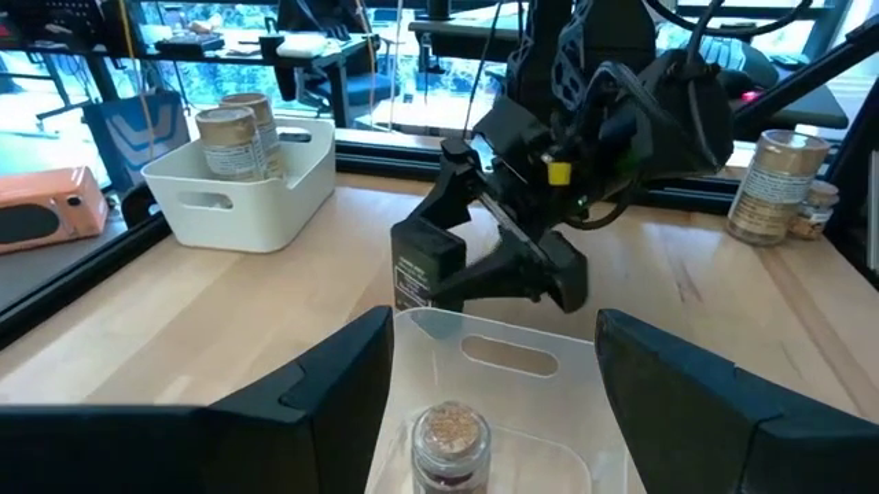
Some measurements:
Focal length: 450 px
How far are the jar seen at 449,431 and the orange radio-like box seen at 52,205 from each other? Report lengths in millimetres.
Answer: 2526 millimetres
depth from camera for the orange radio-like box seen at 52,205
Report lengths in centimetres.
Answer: 198.9 centimetres
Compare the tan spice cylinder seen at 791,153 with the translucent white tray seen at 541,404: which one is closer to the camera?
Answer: the translucent white tray
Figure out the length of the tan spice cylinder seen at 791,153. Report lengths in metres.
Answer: 0.116 metres
